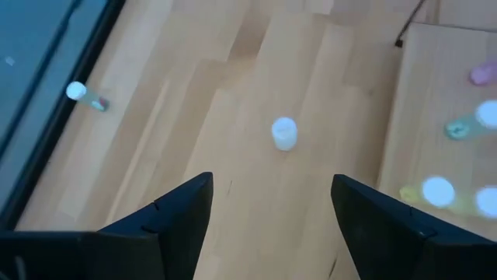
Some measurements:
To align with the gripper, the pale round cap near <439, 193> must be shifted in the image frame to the left.
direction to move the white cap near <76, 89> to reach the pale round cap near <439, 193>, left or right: right
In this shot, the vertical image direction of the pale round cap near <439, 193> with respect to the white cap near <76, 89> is down.
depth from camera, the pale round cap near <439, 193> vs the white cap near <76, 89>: closer
